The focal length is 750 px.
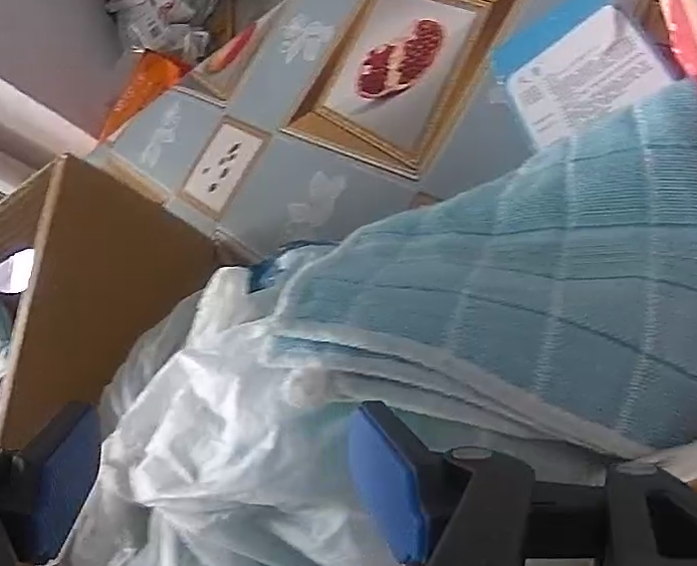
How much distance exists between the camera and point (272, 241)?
435mm

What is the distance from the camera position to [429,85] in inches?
15.95

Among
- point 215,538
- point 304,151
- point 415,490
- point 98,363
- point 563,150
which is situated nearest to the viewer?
point 415,490

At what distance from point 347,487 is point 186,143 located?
0.400 m

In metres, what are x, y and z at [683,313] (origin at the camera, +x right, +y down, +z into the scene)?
(0.105, 0.010, 0.218)

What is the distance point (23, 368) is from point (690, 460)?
286 mm

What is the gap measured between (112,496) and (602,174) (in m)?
0.215

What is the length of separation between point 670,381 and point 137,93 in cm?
159.2

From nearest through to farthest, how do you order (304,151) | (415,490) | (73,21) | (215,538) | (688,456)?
(415,490) < (688,456) < (215,538) < (304,151) < (73,21)

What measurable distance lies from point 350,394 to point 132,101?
5.099 ft

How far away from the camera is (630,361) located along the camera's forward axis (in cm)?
21.0

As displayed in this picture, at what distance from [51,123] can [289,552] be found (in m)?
1.631

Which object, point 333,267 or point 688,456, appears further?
point 333,267

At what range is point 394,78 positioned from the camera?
1.397ft

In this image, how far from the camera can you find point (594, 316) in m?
0.217

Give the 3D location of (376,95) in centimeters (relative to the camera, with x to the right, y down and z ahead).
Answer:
(1.8, -10.9, 43.2)

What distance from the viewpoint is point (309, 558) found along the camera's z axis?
215 millimetres

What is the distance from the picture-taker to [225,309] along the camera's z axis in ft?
0.888

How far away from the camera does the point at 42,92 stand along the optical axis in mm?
1585

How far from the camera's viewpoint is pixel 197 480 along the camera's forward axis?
23.7 cm

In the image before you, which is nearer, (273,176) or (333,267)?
(333,267)

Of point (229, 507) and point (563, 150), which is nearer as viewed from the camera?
point (229, 507)

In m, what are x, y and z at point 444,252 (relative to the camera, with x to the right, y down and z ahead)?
(0.034, -0.011, 0.262)
